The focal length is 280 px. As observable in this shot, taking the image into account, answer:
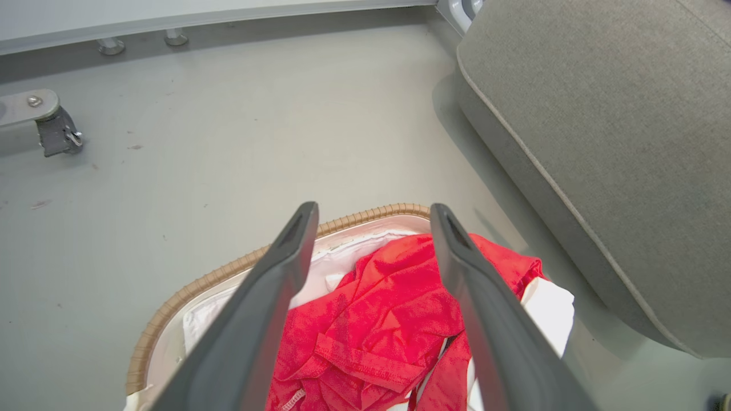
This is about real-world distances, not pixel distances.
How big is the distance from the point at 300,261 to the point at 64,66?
0.623 metres

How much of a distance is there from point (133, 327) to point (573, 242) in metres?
0.587

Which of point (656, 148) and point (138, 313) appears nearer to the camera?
point (656, 148)

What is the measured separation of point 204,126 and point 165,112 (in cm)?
6.4

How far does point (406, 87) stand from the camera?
0.575m

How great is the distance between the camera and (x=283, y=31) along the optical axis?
56.4cm

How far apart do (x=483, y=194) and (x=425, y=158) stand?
0.399 feet

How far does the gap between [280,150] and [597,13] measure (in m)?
0.435

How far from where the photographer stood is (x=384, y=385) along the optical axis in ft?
0.791

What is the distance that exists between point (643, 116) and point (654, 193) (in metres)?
0.085

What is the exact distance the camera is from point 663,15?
0.252 metres

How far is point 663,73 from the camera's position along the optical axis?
257 mm

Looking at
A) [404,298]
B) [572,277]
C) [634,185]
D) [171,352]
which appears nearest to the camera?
[171,352]

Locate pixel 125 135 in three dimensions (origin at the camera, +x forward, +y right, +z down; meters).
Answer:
(0.396, -0.354, -0.091)

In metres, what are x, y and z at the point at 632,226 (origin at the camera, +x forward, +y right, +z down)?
(0.318, 0.314, 0.035)

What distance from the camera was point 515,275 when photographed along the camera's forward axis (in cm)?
23.2

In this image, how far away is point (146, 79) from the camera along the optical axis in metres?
0.444

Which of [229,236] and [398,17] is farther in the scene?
[398,17]

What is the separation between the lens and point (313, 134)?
473mm

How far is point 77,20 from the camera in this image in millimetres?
355

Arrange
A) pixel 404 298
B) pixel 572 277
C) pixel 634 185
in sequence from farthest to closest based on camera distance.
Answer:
pixel 572 277
pixel 634 185
pixel 404 298

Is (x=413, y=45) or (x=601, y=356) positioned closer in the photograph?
(x=601, y=356)

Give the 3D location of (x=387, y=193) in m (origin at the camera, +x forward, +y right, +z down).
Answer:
(0.457, 0.035, -0.007)
